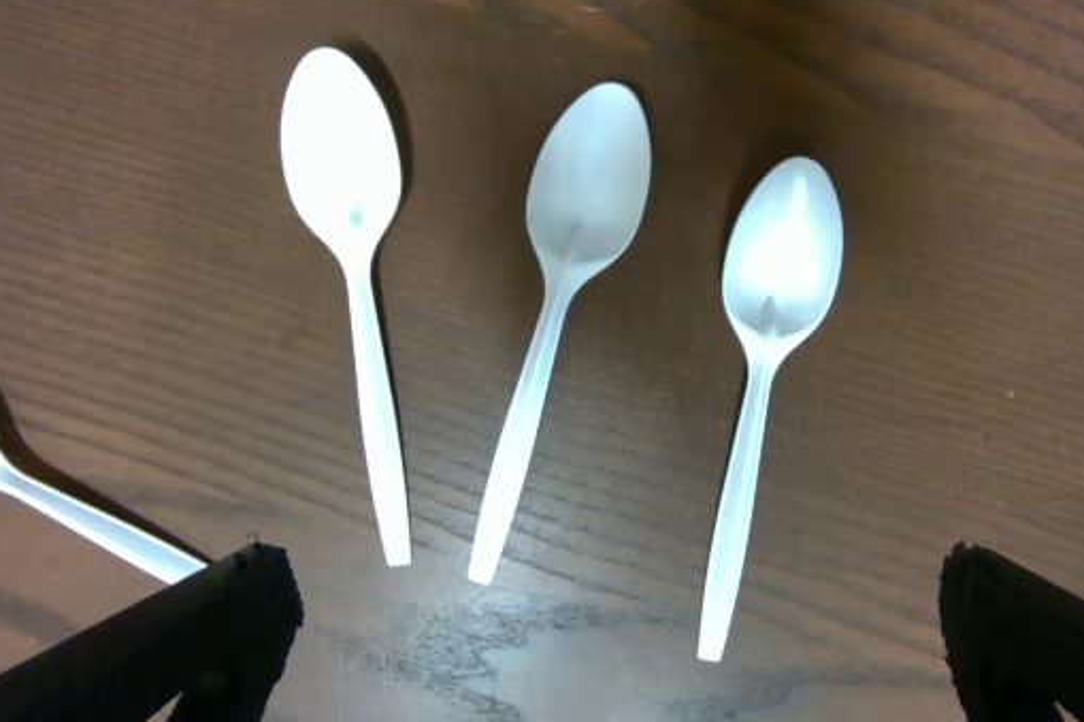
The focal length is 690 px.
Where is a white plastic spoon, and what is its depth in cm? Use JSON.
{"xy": [337, 137], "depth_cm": 22.2}
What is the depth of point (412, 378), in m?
0.232
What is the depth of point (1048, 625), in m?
0.072
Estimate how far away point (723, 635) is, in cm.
23.5
